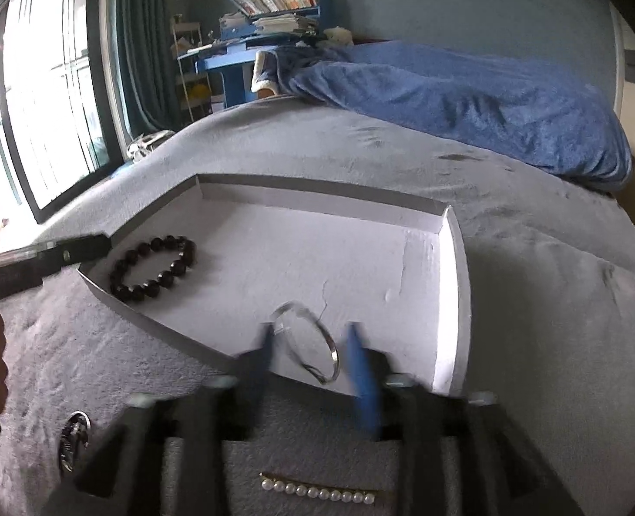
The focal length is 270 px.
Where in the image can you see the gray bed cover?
(551, 329)

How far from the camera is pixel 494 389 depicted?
0.127 meters

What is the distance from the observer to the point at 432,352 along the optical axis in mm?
151

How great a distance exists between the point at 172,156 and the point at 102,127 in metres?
1.708

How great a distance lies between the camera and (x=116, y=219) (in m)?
0.290

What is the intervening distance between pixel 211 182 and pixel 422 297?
260 millimetres

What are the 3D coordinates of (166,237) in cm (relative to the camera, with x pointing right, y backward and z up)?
(-14.8, -23.3, 2.1)

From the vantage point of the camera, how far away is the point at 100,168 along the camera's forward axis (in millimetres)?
1435

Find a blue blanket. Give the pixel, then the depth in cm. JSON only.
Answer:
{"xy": [464, 102], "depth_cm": 61.9}

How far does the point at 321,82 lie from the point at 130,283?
87.8cm

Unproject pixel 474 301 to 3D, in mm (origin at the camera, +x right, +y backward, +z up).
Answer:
(126, -186, -33)

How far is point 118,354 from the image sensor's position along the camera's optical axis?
0.146 metres

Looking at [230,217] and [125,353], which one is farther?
[230,217]

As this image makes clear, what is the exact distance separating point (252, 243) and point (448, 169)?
1.153 ft

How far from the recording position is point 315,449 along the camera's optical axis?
11.1 centimetres

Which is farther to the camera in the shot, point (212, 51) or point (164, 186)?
point (212, 51)

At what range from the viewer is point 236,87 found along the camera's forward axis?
157.4 cm

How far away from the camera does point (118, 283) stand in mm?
189

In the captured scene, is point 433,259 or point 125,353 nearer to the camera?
point 125,353
